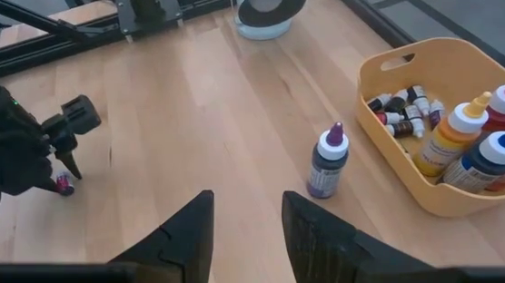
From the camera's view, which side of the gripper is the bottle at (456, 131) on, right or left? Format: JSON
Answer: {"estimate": "right"}
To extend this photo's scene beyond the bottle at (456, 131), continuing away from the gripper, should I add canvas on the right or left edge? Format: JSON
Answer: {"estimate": "right"}
